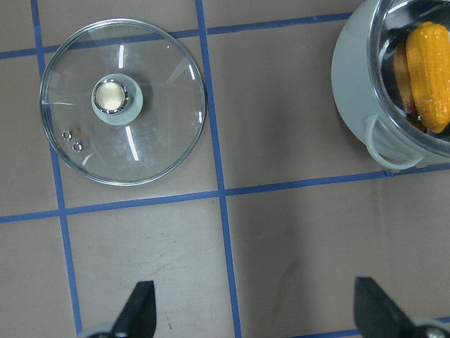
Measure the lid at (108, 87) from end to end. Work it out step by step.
Physical size ≈ 24.1 cm
Endpoints: (63, 42), (182, 161)
Apparent size = √((182 - 63)² + (161 - 42)²) = 168 px
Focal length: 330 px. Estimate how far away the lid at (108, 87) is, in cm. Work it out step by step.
Depth = focal length × physical size / apparent size = 330 × 24.1 / 168 = 47.3 cm
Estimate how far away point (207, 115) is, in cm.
47.9
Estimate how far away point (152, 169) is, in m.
0.481
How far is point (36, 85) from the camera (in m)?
0.473
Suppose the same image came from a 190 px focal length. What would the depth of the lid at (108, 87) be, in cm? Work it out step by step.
Depth = focal length × physical size / apparent size = 190 × 24.1 / 168 = 27.3 cm
